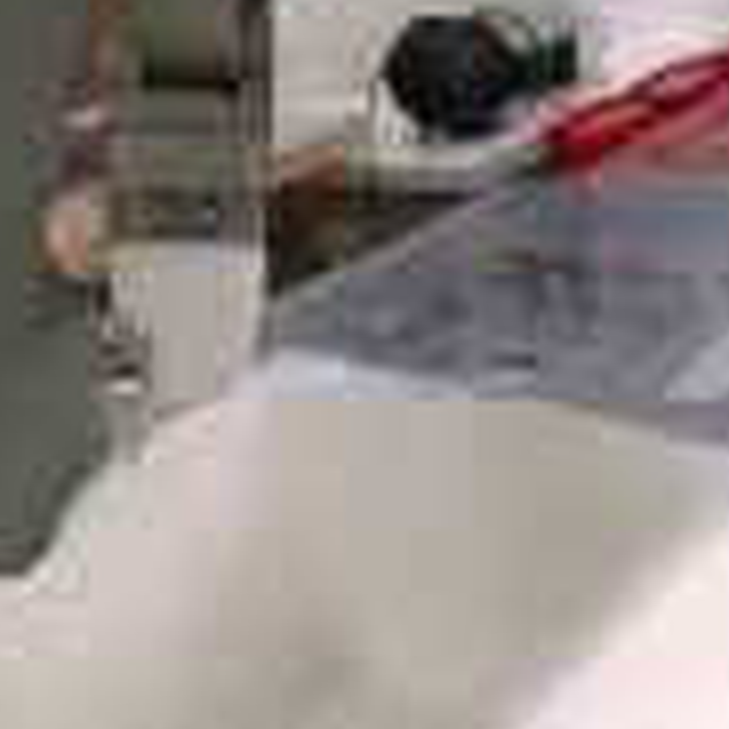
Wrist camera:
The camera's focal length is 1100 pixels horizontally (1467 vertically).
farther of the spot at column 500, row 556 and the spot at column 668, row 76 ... The spot at column 668, row 76.
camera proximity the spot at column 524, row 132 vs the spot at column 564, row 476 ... The spot at column 564, row 476.
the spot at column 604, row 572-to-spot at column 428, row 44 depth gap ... 92.2 centimetres.
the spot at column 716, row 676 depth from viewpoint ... 15.5 centimetres.
